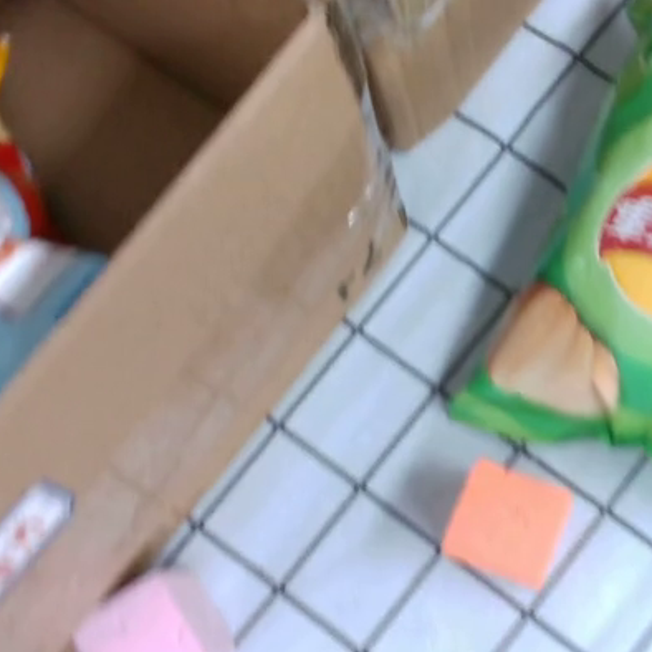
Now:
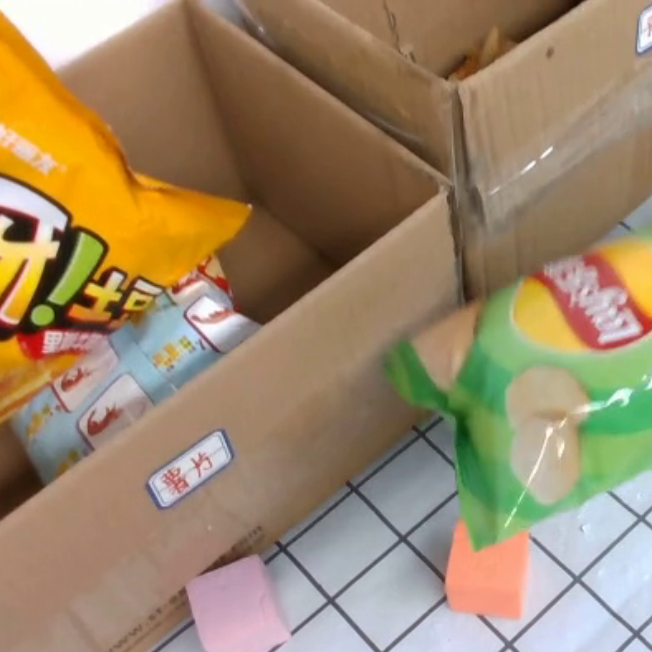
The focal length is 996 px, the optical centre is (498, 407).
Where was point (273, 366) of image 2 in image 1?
[98, 365]
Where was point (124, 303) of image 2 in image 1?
out of view
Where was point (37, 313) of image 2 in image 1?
out of view
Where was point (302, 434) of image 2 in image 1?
[180, 410]
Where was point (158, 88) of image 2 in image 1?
out of view
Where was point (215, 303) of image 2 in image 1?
out of view
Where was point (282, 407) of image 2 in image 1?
[135, 402]
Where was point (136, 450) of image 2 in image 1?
out of view
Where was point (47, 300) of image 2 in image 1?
out of view
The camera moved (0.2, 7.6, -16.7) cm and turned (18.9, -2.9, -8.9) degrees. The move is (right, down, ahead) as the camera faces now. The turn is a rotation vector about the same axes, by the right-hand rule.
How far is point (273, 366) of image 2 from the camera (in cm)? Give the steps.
In image 1: (98, 365)
Lens distortion: small
With the camera's turn undone = (98, 365) rotated by (-18.9, 2.9, 8.9) degrees = (130, 638)
Disparity in y = 638 - 366 = 272 px
Pixels from centre = 638 - 407 = 231 px
Depth = (focal length * move down - pixels from centre * move ahead) / disparity = (996 * 7.6 - 231 * (-16.7)) / 272 = (7569.6 - (-3857.7)) / 272 = 11427.3 / 272 = 42.0 cm
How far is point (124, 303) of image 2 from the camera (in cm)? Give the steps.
In image 1: out of view, so can't triangulate
Estimated depth ~ 46.6 cm
